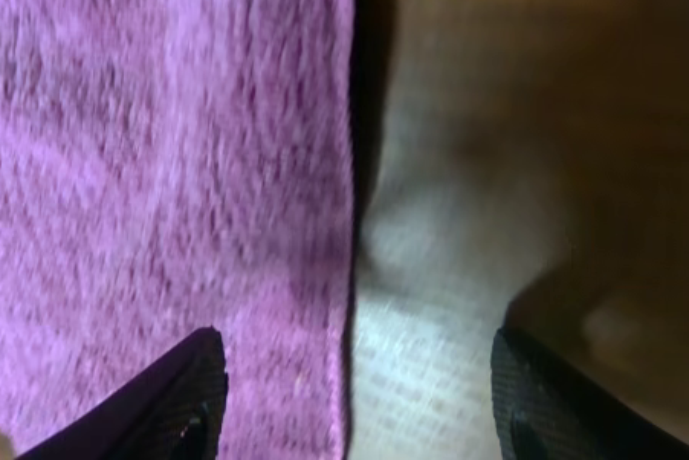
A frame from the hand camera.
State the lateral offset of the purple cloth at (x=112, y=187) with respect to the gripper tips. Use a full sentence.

To be in line with the purple cloth at (x=112, y=187), the fingertips should slide 6.1cm to the left.

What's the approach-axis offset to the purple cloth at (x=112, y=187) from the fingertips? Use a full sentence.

Ignoring sideways offset, the purple cloth at (x=112, y=187) is ahead of the fingertips along the approach axis by 4.1cm.

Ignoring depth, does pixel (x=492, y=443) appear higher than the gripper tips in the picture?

No.

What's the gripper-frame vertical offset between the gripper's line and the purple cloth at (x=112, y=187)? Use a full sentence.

In the wrist camera image, the vertical offset of the purple cloth at (x=112, y=187) from the gripper's pointing line is 1.8cm up.

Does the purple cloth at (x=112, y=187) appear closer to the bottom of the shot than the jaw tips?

No.

